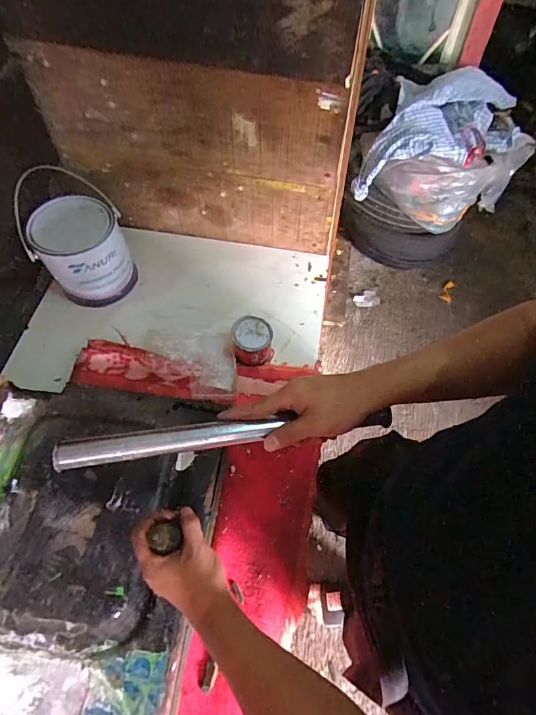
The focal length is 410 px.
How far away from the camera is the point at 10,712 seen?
47.7 cm

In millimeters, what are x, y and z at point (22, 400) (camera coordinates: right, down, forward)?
(-370, 65, 648)

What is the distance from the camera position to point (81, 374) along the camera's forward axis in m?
0.699

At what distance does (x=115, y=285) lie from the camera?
796mm

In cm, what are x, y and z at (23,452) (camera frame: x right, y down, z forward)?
(-34.6, 13.6, 61.0)

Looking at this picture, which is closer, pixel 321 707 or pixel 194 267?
pixel 321 707

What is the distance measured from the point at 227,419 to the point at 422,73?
194.1 centimetres

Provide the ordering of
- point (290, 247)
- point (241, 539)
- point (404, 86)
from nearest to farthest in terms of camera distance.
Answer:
point (241, 539) < point (290, 247) < point (404, 86)

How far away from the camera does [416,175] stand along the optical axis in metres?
1.333

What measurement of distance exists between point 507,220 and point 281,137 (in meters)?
1.439

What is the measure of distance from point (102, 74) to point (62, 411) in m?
0.532

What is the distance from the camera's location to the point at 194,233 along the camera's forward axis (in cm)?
91.8

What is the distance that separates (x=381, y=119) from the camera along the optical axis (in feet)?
4.523

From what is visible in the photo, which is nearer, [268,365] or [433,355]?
[433,355]

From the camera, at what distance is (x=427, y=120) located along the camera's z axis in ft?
4.261

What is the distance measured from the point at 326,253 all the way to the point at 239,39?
0.413m

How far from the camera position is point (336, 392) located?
1.311 ft

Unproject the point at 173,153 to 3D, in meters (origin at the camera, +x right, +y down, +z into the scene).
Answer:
(-0.172, -0.377, 0.760)

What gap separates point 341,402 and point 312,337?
16.55 inches

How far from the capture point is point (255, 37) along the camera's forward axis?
0.594 meters

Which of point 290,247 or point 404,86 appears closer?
point 290,247

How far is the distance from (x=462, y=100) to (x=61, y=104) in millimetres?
1240

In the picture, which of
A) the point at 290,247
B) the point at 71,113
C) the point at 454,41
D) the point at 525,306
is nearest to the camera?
the point at 525,306
